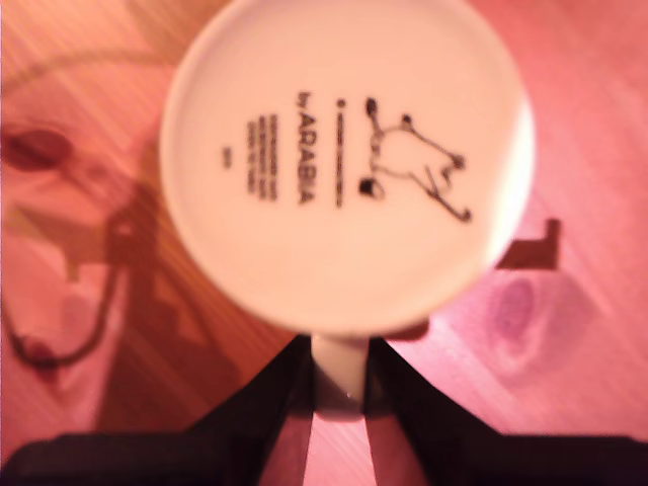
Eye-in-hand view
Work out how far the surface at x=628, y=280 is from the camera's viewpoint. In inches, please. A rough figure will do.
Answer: roughly 7 inches
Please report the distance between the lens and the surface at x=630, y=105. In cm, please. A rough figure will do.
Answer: roughly 16 centimetres
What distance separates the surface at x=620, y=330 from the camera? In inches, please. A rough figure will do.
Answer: roughly 7 inches
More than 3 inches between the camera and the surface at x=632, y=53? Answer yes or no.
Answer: yes
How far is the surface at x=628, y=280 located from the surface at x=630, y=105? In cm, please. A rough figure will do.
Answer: roughly 6 centimetres
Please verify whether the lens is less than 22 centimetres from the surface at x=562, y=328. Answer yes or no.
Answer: yes
